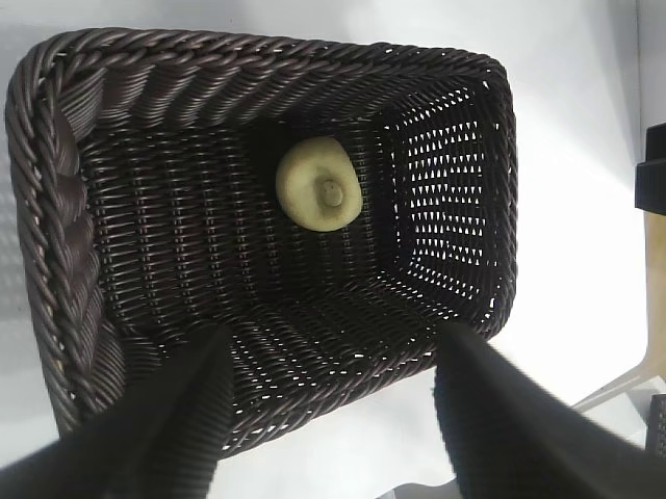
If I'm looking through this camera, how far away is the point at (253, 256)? In camera coordinates, the point at (253, 256) has a depth of 356 millimetres.
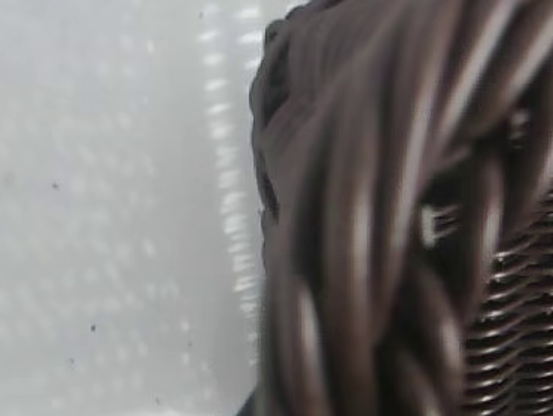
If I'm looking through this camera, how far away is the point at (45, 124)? In camera coordinates, the point at (45, 124) has a depth of 167 millimetres.
